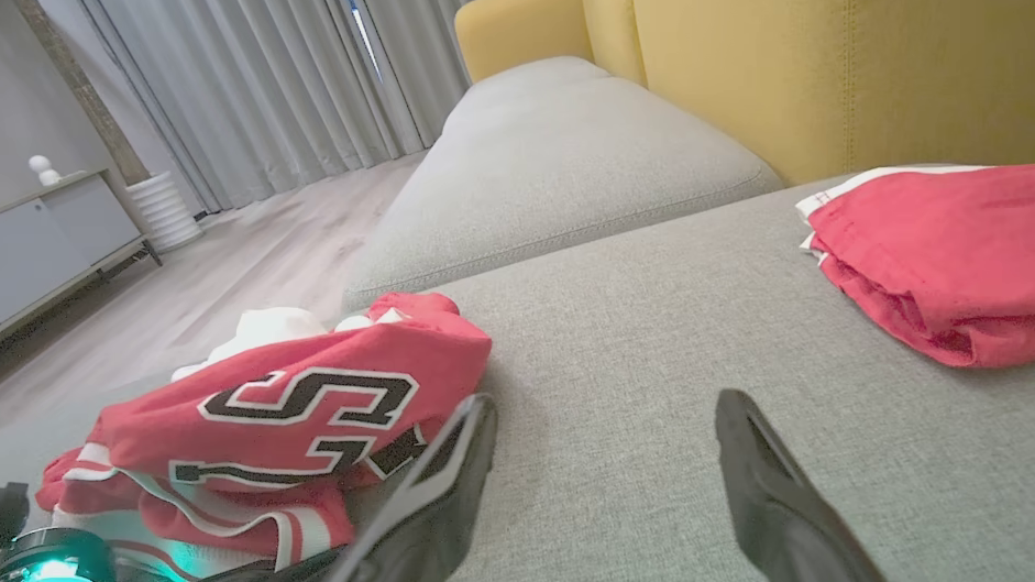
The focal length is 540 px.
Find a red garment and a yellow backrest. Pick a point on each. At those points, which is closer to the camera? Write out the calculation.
Red garment: at (208, 474), depth ≈ 19.2 cm
Yellow backrest: at (868, 45), depth ≈ 49.6 cm
Comparison: 19.2 < 49.6
Answer: red garment
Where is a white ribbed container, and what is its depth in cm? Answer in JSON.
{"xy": [174, 227], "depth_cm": 279.0}
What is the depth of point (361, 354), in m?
0.20
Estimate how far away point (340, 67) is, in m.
3.15
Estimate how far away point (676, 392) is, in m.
0.25
